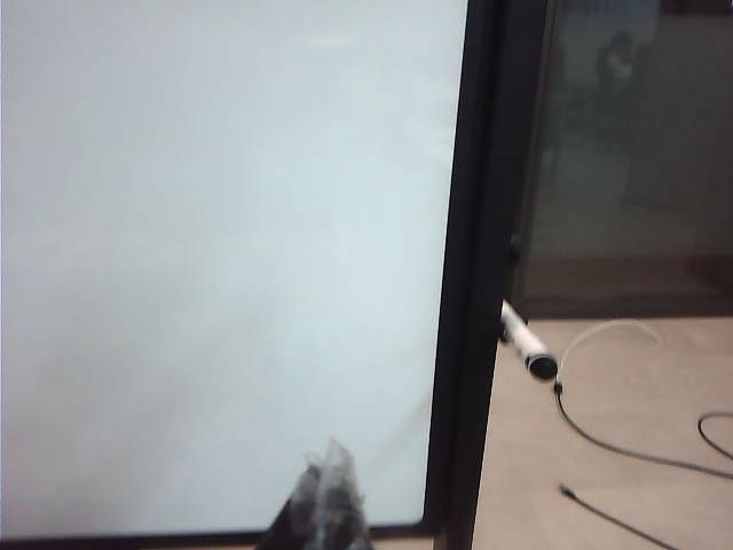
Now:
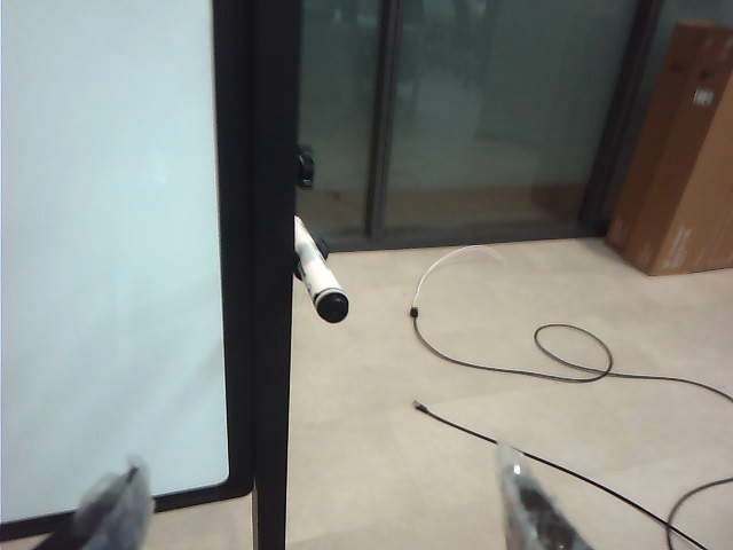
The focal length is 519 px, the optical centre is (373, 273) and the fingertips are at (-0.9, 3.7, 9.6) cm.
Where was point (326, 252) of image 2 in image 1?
[525, 321]
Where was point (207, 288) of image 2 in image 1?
[424, 348]
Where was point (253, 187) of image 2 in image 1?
[473, 268]
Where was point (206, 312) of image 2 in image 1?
[418, 368]
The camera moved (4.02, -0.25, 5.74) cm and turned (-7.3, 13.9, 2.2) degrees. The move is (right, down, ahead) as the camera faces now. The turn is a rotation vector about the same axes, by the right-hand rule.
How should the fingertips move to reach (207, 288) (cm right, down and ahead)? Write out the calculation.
Match in image 1: (424, 348)
Lens distortion: small
Without the rotation = (424, 348) rotated by (7.3, -13.9, -2.2) degrees = (299, 282)
Shift in x = 299 − 207 = 92 px
Pixels from centre = 299 − 373 = -74 px
Depth = (focal length × move right − pixels from centre × move ahead) / shift = (519 × 4.02 − (-74) × 5.74) / 92 = (2086.38 − (-424.76)) / 92 = 2511.14 / 92 = 27.3 cm
Right of the camera = (x − centre x) × depth / focal length = (207 − 373) × 27.3 / 519 = -8.7 cm
Down from the camera = (y − centre y) × depth / focal length = (288 − 273) × 27.3 / 519 = 0.8 cm
Offset = (right, down, depth) − fingertips = (-8.7, 0.8, 27.3) − (-0.9, 3.7, 9.6) = (-7.8, -2.9, 17.7) cm
If I closed now, would that point be between the fingertips? no
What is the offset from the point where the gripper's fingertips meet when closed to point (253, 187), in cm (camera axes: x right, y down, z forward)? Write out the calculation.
Match in image 1: (473, 268)
Lens distortion: small
Without the rotation = (473, 268) rotated by (7.3, -13.9, -2.2) degrees = (345, 200)
Shift in x = 345 − 253 = 92 px
Pixels from centre = 345 − 373 = -28 px
Depth = (focal length × move right − pixels from centre × move ahead) / shift = (519 × 4.02 − (-28) × 5.74) / 92 = (2086.38 − (-160.72)) / 92 = 2247.1 / 92 = 24.4 cm
Right of the camera = (x − centre x) × depth / focal length = (253 − 373) × 24.4 / 519 = -5.6 cm
Down from the camera = (y − centre y) × depth / focal length = (187 − 273) × 24.4 / 519 = -4.0 cm
Offset = (right, down, depth) − fingertips = (-5.6, -4.0, 24.4) − (-0.9, 3.7, 9.6) = (-4.7, -7.7, 14.8) cm
If I closed now, would that point be between the fingertips? no
